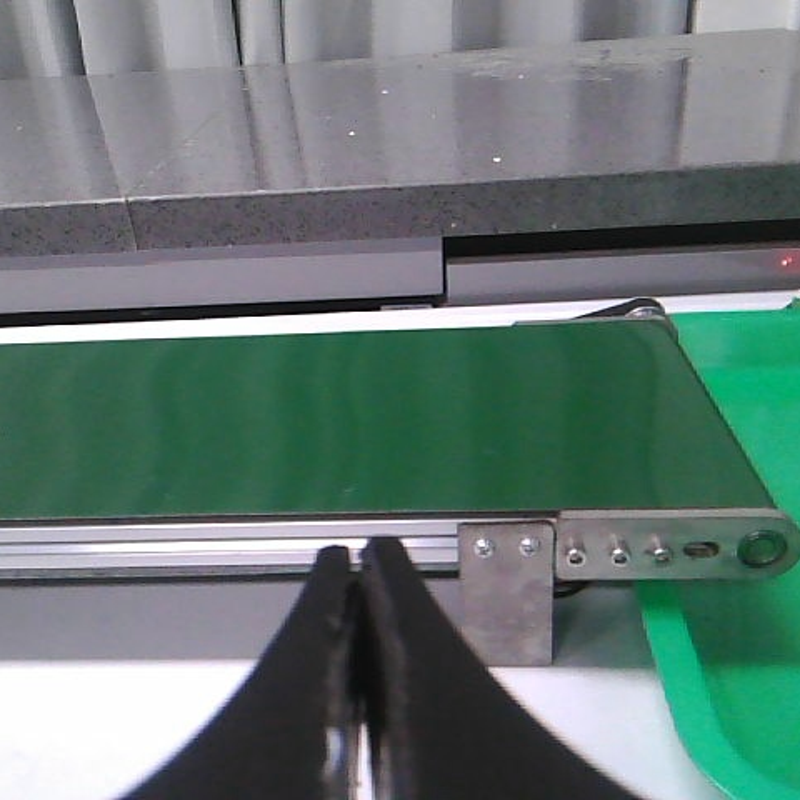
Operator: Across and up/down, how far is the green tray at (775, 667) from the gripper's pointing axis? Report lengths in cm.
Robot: Right by 15.2cm, down by 13.6cm
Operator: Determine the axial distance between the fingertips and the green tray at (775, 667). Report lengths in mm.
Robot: 153mm
